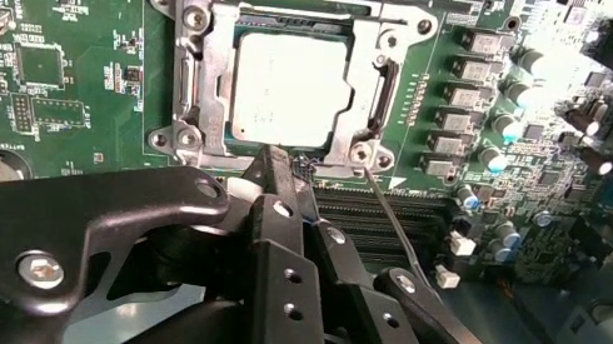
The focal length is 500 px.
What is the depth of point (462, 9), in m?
0.174
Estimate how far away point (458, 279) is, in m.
0.225
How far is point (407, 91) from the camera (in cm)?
19.2
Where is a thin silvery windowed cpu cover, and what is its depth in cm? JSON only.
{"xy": [215, 100], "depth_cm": 18.6}
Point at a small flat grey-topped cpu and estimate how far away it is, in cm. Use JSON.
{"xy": [292, 89], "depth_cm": 18.4}
